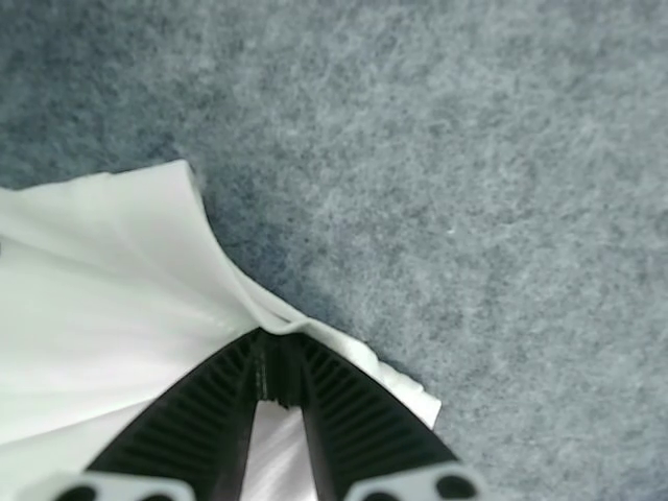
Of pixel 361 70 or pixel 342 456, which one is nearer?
pixel 342 456

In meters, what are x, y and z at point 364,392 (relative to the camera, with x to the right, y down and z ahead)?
(0.005, 0.030, 0.100)

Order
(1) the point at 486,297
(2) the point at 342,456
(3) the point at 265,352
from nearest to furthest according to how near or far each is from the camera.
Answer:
(2) the point at 342,456 → (3) the point at 265,352 → (1) the point at 486,297

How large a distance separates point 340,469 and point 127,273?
8.0cm

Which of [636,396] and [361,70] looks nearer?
[361,70]

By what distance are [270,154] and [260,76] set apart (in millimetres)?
20

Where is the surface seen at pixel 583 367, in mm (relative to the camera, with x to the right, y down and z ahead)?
(76, 37, 148)

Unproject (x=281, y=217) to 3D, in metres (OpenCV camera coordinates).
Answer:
(-0.017, -0.010, 0.136)

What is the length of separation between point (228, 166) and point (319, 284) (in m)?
0.043

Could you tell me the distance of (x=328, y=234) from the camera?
5.40 inches

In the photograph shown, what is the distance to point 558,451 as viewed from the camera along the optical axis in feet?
0.518

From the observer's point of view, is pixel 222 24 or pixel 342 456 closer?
pixel 342 456

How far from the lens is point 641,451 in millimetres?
157

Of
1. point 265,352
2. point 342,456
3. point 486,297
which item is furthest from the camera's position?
point 486,297

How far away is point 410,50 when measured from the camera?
0.123 metres

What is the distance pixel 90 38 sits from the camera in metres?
0.122

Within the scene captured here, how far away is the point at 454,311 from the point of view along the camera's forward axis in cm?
14.4

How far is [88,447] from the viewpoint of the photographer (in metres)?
0.139

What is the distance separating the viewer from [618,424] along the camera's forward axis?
0.154 metres

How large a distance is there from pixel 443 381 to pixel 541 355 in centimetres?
3.1

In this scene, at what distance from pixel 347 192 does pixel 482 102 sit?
0.044 metres

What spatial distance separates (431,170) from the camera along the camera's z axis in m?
0.132

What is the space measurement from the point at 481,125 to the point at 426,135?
0.015 metres
